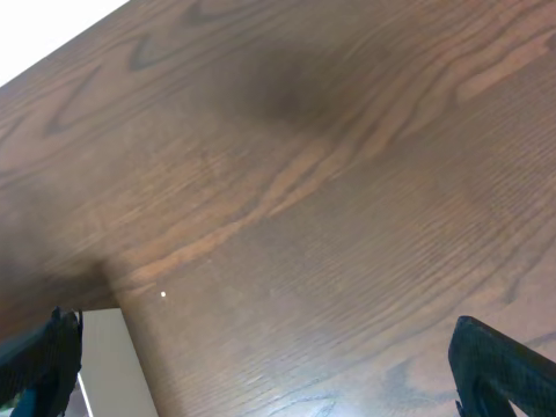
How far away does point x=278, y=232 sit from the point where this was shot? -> 38.7 centimeters
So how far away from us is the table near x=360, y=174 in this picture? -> 38.3 centimeters
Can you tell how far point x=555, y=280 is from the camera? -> 33.5 centimeters
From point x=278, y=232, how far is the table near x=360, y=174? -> 10.2 centimeters
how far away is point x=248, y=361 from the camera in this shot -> 36.6 centimeters
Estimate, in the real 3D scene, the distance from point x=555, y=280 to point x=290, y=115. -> 29.2 centimeters
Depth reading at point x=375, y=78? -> 40.1 centimeters
